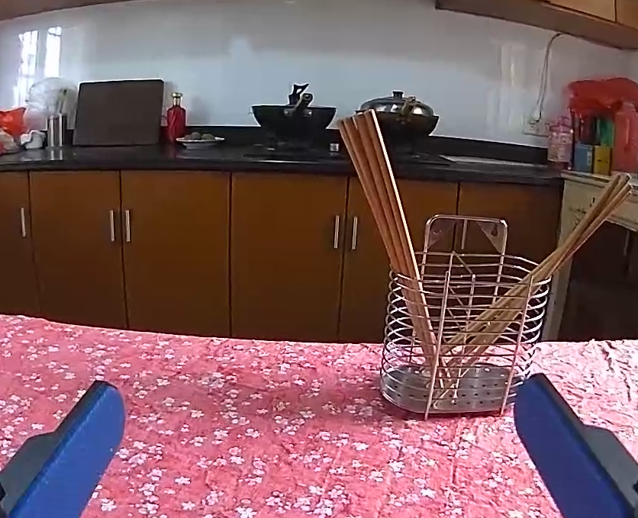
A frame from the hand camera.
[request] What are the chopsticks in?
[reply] A metal wire holder
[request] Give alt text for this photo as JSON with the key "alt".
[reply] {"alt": "A wire holder with chopsticks on a floral cloth, between two blue gripper fingers, with a kitchen counter behind."}
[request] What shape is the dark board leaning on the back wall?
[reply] It is roughly rectangular.
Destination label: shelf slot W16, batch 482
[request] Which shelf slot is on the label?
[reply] Slot W16
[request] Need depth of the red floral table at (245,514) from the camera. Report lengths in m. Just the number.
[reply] 0.27
